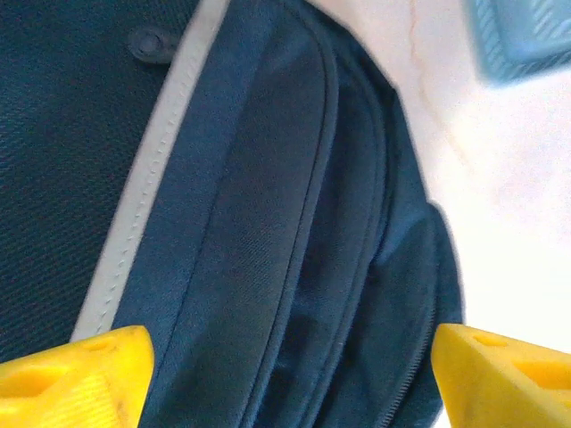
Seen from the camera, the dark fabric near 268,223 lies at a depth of 4.9 inches.
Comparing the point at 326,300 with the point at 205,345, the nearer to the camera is the point at 205,345.
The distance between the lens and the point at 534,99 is 9.1 inches.
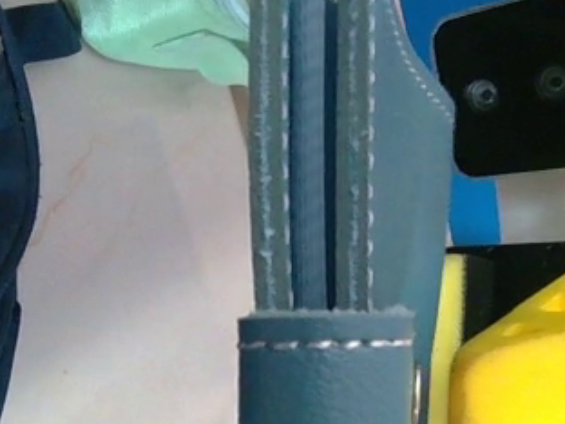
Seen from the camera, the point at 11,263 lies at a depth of 7.4 inches.
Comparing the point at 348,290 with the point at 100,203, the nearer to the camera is the point at 348,290.
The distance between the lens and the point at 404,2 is 23.2 inches.
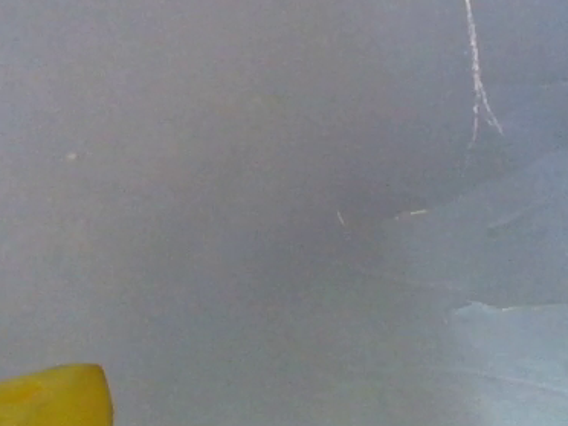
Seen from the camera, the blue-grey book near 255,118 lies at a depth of 4.1 inches.
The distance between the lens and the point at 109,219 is 4.7 inches.
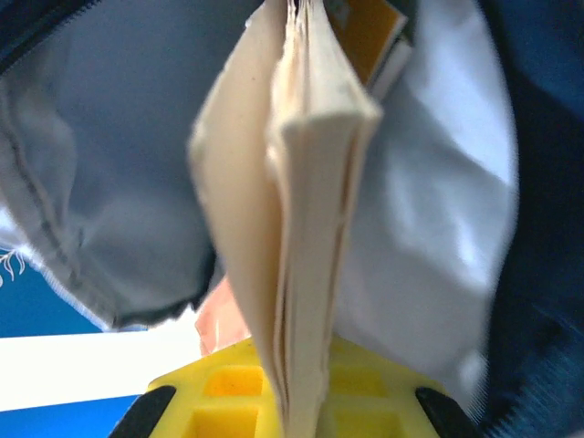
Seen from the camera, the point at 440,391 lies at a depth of 2.5 inches.
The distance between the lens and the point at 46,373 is 24.3 inches.
